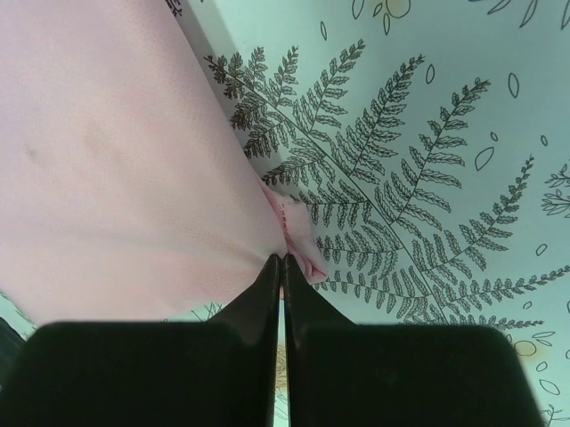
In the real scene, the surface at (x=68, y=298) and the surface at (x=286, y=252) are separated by 13.7cm, point to point.
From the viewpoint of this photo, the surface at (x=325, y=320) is 7.9cm away.
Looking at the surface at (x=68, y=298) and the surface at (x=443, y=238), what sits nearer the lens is the surface at (x=443, y=238).
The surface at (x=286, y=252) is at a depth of 14.5cm.
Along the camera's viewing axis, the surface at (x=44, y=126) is 14.1cm out.
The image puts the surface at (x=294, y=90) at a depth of 11.9cm.
